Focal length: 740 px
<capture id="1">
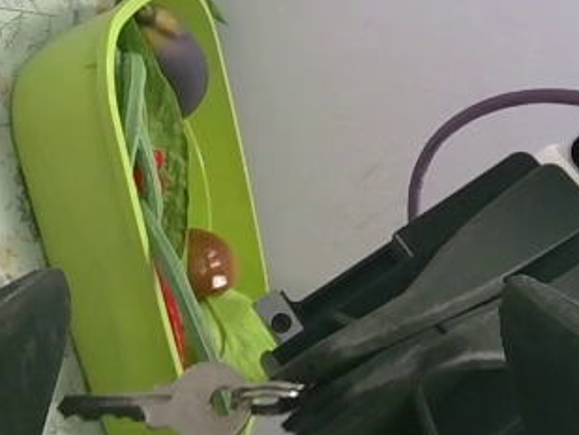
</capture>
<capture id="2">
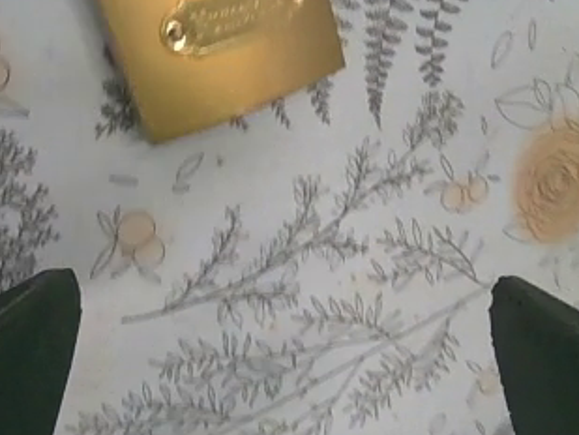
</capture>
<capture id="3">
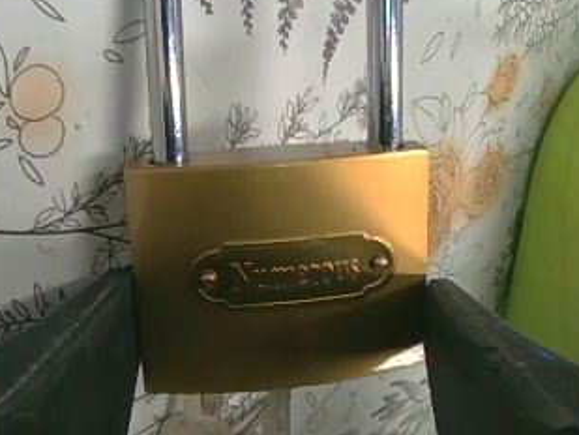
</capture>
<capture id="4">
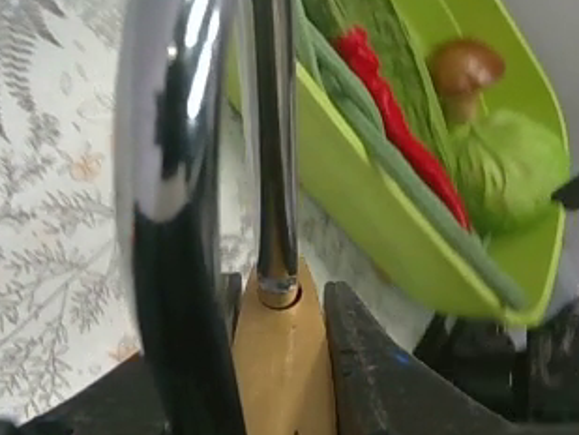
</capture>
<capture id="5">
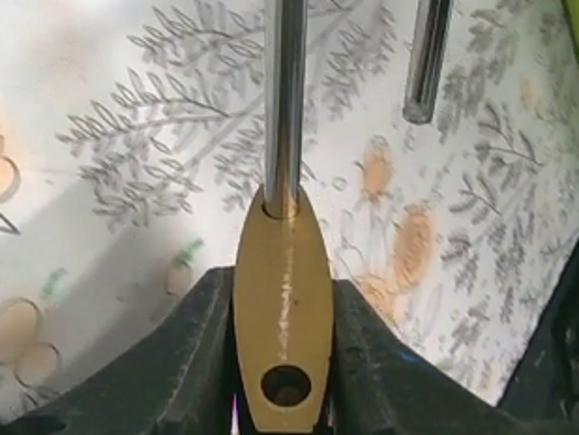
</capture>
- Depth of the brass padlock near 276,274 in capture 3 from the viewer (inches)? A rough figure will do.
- 5 inches.
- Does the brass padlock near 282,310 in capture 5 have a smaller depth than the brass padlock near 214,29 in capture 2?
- Yes.
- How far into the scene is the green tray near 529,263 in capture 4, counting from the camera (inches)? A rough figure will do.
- 23 inches.
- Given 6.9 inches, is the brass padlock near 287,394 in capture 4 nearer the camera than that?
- Yes.
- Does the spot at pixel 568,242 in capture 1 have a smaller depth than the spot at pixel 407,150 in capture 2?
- Yes.
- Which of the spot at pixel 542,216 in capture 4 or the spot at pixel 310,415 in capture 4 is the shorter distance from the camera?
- The spot at pixel 310,415 in capture 4.
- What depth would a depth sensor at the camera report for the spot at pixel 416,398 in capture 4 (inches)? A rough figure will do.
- 3 inches.
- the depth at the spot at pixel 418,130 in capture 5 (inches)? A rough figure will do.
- 10 inches.
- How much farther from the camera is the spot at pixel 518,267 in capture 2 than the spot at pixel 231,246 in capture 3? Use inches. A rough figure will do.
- 5 inches.
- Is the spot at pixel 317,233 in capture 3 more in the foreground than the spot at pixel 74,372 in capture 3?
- No.
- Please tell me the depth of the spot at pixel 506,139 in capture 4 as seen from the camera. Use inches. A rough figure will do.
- 23 inches.
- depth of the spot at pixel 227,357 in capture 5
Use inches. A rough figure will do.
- 5 inches.
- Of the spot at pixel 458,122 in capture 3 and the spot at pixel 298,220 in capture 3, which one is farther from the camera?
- The spot at pixel 458,122 in capture 3.
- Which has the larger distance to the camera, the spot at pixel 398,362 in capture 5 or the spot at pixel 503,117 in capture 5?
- The spot at pixel 503,117 in capture 5.
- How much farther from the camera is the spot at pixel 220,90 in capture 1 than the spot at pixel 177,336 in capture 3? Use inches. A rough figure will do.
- 21 inches.
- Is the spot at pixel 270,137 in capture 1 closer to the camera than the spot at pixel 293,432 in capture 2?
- No.
